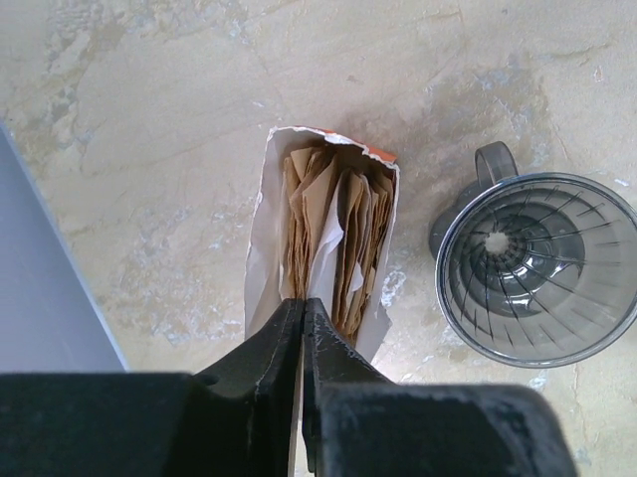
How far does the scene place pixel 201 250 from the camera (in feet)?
1.05

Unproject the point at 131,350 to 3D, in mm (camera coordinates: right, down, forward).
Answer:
(-175, 99, 350)

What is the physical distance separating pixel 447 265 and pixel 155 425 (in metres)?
0.20

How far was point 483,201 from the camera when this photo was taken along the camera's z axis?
199 mm

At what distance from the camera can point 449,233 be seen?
20.4 centimetres

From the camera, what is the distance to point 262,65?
0.924ft

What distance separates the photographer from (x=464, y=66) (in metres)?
0.26

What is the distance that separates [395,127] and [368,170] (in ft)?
0.40

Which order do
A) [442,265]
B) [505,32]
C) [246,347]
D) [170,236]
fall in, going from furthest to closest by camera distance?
[170,236], [505,32], [442,265], [246,347]

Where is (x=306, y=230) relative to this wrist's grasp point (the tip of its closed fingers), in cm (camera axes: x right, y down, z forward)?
(0.1, -3.0, 1.7)

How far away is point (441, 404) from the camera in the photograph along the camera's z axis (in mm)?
32

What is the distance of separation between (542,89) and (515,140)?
0.118 feet

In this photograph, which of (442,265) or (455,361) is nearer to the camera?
(442,265)

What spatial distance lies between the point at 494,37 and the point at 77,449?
30.2cm

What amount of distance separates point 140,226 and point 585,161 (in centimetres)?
34.0

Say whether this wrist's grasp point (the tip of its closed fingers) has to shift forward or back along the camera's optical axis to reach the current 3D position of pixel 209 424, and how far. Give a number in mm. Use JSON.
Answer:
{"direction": "back", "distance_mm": 111}

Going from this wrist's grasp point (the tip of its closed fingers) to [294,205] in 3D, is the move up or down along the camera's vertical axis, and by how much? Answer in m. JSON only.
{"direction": "up", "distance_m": 0.041}

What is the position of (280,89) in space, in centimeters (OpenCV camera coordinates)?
(-3.2, -11.2, 28.3)

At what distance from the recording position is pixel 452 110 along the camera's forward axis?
0.877 ft

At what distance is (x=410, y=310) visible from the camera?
30.0cm

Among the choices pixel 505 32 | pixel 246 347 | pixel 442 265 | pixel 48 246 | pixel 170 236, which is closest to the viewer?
pixel 246 347

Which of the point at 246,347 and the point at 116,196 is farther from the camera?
the point at 116,196

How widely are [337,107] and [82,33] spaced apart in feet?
0.69

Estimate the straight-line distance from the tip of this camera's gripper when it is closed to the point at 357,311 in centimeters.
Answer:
4.5

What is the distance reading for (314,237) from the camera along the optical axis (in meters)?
0.16

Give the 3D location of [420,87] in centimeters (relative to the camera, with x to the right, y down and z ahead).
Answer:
(6.7, -10.7, 26.8)

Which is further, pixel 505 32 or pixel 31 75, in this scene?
pixel 31 75
